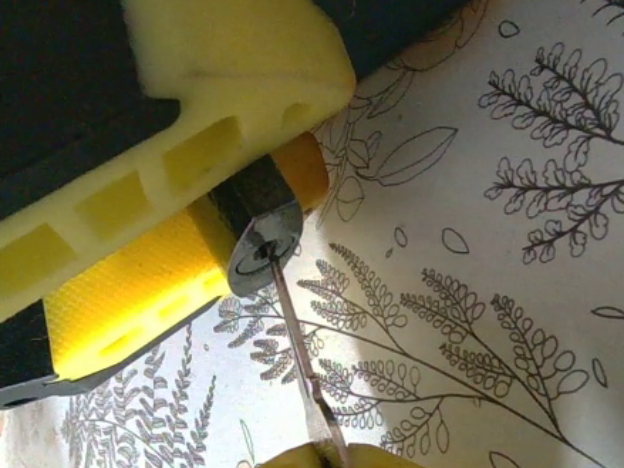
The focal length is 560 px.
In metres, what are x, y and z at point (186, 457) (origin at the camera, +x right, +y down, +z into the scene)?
(-0.037, 0.066, 0.160)

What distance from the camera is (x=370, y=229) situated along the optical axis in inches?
4.50

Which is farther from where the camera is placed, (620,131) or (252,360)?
(252,360)

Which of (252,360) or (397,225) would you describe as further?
(252,360)

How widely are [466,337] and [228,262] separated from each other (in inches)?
1.60

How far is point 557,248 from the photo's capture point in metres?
0.080

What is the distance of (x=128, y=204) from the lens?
0.212ft

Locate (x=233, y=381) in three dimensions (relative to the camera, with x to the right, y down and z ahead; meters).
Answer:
(-0.021, 0.040, 0.147)

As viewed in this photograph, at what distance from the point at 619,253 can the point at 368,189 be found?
5.4 centimetres

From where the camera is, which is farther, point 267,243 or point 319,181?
point 319,181

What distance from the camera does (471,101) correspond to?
0.099 meters

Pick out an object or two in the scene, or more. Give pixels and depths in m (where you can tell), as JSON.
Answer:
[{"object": "key", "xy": [300, 339]}, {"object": "padlock", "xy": [262, 232], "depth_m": 0.079}]

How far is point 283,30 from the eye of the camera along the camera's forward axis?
7.1cm

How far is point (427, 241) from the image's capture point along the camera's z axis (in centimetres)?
10.1

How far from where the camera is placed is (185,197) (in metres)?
0.070

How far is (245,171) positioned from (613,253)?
0.167ft

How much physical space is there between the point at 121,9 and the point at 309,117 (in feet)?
0.098

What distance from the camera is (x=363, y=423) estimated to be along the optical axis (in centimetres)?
10.5
